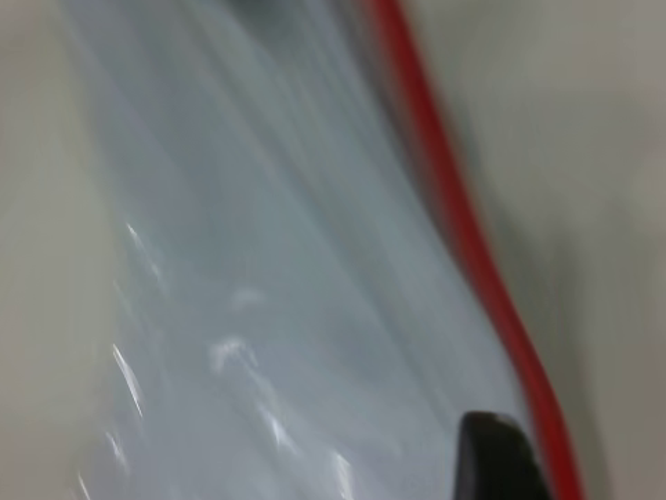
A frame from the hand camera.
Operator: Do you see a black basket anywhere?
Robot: no
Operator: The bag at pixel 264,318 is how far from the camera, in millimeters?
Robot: 324 mm
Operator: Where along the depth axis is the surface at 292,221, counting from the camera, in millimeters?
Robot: 329 mm
